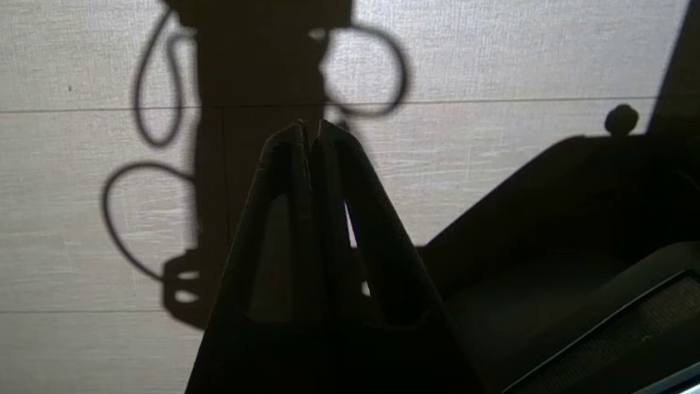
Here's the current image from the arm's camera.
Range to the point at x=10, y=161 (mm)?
465 mm
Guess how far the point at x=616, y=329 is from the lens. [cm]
35.3 cm
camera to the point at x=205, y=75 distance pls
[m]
0.453 m
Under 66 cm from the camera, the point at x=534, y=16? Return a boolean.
true
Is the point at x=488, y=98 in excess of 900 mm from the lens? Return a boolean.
false
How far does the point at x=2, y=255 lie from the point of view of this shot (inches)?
19.8 in
